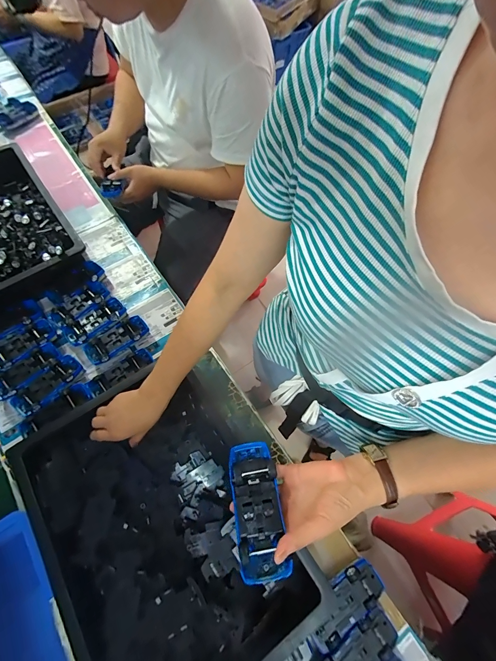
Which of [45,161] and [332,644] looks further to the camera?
[45,161]

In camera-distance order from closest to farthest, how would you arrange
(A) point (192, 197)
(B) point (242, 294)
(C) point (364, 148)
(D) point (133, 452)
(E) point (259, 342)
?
(C) point (364, 148) → (B) point (242, 294) → (E) point (259, 342) → (D) point (133, 452) → (A) point (192, 197)

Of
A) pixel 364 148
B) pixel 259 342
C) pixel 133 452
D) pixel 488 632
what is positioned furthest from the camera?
pixel 488 632

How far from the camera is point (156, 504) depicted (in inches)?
18.44

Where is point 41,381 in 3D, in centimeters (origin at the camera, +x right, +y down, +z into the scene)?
(-40.2, 10.0, 57.2)

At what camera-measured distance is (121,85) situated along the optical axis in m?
0.800

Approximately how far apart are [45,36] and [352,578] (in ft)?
7.087

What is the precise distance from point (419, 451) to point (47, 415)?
613mm

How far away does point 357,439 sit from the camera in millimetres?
387

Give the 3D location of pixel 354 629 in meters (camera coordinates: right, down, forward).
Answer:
(0.154, 0.434, 0.428)

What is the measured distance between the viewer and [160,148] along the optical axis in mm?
836

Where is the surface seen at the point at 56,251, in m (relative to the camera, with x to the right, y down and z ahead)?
(-0.411, -0.169, 0.631)

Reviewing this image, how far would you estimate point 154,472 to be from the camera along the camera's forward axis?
19.72 inches

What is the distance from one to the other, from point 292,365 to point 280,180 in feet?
0.770

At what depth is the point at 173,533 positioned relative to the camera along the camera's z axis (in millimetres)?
444

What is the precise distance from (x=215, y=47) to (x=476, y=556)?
1.290m

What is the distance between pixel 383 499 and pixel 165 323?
528 millimetres

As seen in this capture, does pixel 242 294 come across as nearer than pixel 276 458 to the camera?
Yes

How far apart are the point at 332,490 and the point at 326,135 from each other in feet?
1.080

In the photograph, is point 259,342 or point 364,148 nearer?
point 364,148

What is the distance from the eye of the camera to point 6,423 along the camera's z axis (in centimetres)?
58.3

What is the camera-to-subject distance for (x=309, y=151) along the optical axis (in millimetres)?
218

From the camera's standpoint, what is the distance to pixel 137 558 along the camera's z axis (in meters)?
0.421
